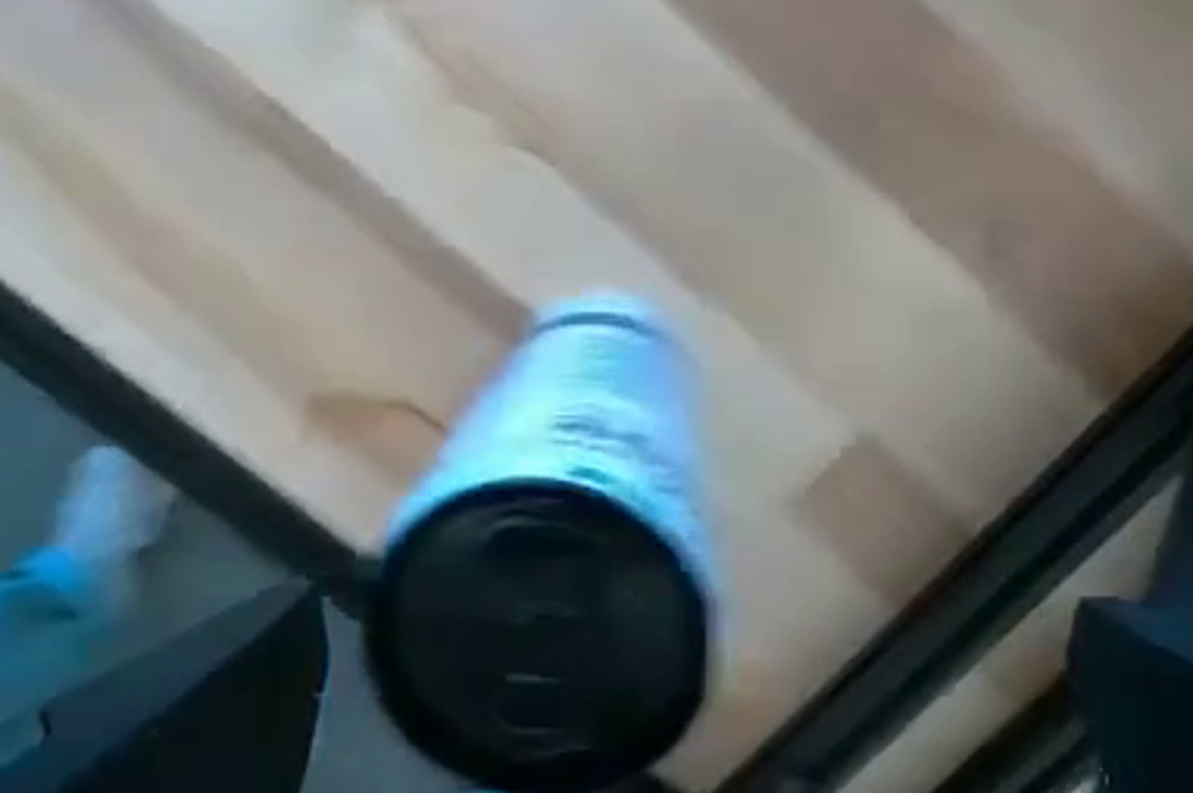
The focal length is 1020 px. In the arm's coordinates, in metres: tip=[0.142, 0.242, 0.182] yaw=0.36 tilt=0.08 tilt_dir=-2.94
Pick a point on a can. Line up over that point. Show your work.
Can: at (548, 582)
Going straight down, the gripper lands at: (717, 297)
Error right in the picture ≈ -0.025 m
Error up in the picture ≈ -0.014 m
Picture right, in the arm's axes = (cos(yaw), sin(yaw)) = (cos(0.36), sin(0.36)) = (0.936, 0.352)
Picture up, in the arm's axes = (-sin(yaw), cos(yaw)) = (-0.352, 0.936)
Move = error right × picture right + error up × picture up = -0.025 × (0.936, 0.352) + (-0.014) × (-0.352, 0.936) = (-0.018, -0.022) m
Goal = tip + move = (0.142, 0.242) + (-0.018, -0.022) = (0.124, 0.220) m
Length of the move = √((-0.018)² + (-0.022)²) = 0.028 m
Lined up before the move (within 0.02 m)? 0.028 ≥ 0.02, so no
